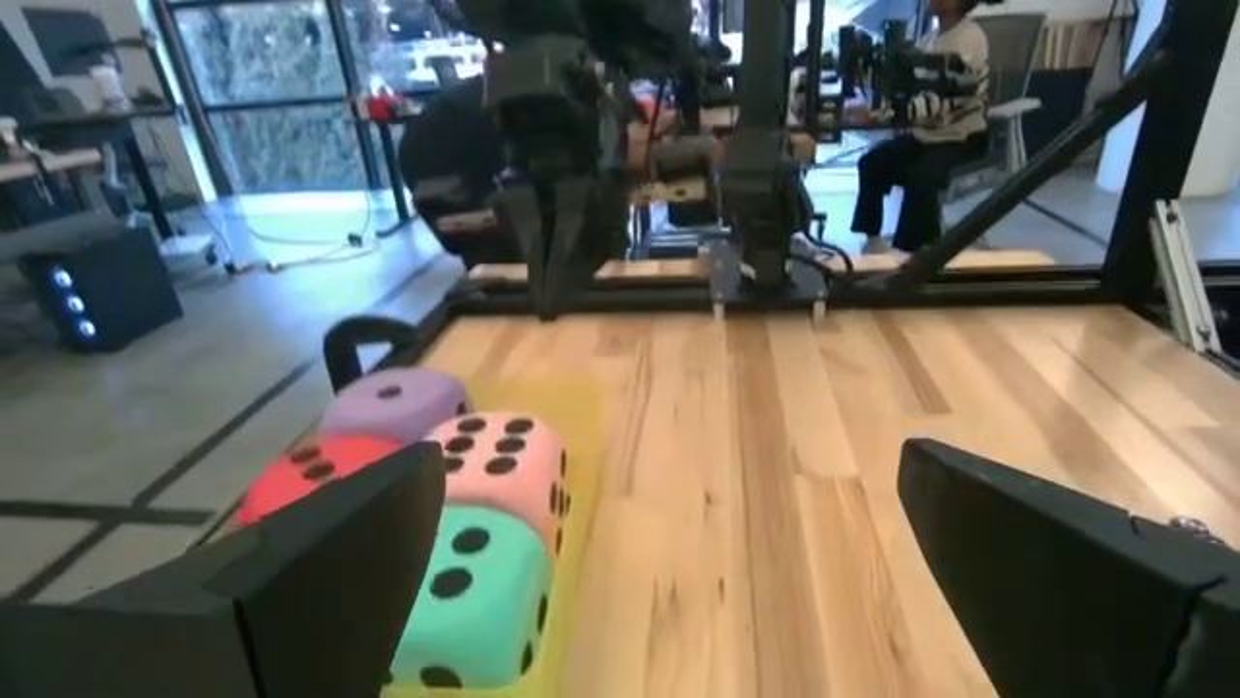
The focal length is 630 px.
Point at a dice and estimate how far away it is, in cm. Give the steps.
Location: (394, 406)
Edge pixels: (330, 406), (467, 406)
Size in pixels = 467 − 330 = 137 px
Physical size ≈ 8.7 cm
Depth = focal length × physical size ÷ size in pixels = 630 × 8.7 ÷ 137 = 40.0 cm
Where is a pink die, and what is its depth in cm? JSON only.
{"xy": [506, 462], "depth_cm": 33.5}
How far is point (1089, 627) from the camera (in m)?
0.071
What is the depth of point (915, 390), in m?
0.523
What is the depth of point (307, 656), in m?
0.068
